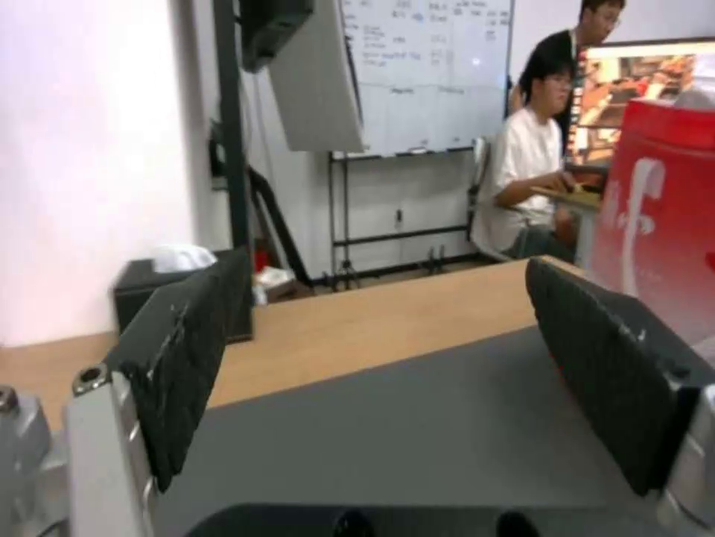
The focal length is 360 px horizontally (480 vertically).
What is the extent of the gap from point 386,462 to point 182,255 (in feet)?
1.445

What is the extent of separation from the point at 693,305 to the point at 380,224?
297.5cm

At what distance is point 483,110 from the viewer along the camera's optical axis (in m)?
3.250

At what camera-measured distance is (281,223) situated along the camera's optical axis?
2351mm

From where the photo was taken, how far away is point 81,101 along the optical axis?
23.19 inches

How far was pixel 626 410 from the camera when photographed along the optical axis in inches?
3.29

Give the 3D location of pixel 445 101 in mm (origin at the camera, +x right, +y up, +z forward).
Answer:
(760, 1084, 3096)

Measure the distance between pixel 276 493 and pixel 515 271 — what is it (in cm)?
72.1

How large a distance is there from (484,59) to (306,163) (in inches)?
65.77

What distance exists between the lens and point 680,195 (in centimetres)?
36.8

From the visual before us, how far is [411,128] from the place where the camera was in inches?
119.18

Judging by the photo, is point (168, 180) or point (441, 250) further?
point (441, 250)

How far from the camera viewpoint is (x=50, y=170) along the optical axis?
59.5 centimetres

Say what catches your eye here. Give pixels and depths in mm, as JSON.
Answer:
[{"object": "bag", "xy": [663, 209], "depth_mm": 382}]

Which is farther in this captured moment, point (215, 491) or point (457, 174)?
point (457, 174)

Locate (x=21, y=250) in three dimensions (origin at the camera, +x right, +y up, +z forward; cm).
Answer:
(-56.7, 2.6, 60.5)

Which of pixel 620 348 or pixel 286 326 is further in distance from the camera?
pixel 286 326

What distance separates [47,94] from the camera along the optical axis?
1.879 ft
